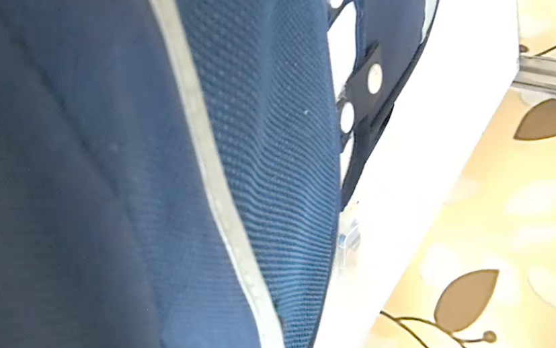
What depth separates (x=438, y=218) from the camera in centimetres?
80.5

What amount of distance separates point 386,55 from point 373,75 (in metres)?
0.013

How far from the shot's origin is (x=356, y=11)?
0.249 metres

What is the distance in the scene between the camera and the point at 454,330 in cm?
73.6

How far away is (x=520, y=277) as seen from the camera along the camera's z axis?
73.3cm

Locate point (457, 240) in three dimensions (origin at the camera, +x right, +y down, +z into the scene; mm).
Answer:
(264, 103, 782)

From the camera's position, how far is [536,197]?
2.511 ft

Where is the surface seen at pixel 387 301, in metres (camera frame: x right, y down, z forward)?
(0.154, 0.181, 0.713)

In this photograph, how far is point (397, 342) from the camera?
755mm

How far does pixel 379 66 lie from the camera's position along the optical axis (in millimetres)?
272

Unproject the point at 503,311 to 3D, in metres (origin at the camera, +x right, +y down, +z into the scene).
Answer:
(0.308, 0.190, 0.723)

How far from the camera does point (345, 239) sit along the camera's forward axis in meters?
0.523

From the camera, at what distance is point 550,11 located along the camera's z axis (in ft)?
2.310
